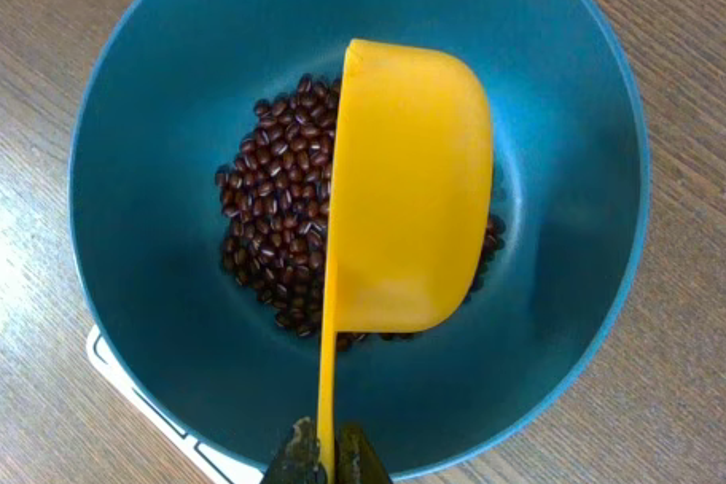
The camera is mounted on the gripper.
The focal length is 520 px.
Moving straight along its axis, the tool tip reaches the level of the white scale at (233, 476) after 10.8 cm.
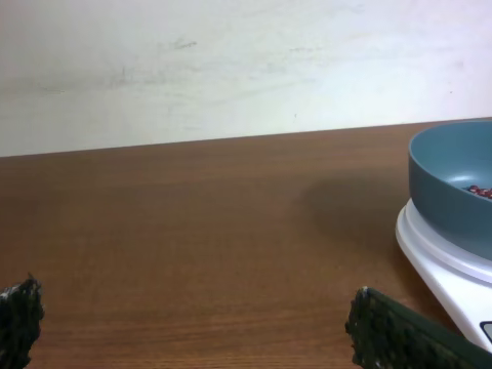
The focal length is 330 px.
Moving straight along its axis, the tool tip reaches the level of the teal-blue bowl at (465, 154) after 24.8 cm.
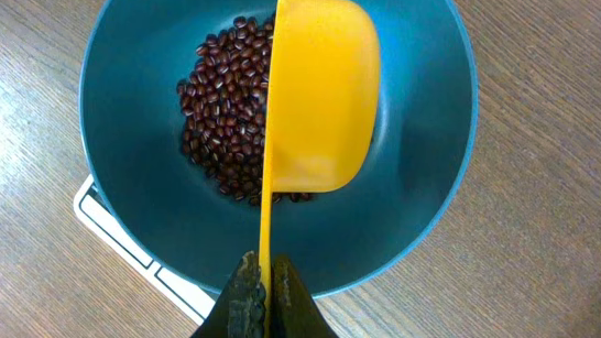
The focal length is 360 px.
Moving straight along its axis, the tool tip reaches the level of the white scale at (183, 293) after 10.7 cm.
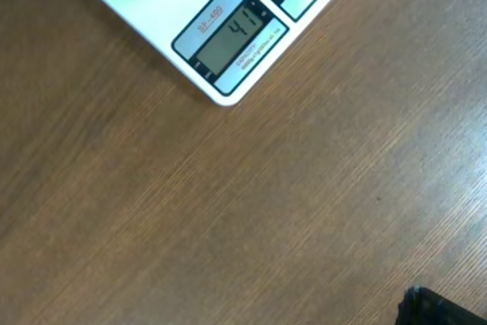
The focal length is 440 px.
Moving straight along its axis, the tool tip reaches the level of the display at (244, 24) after 24.8 cm.
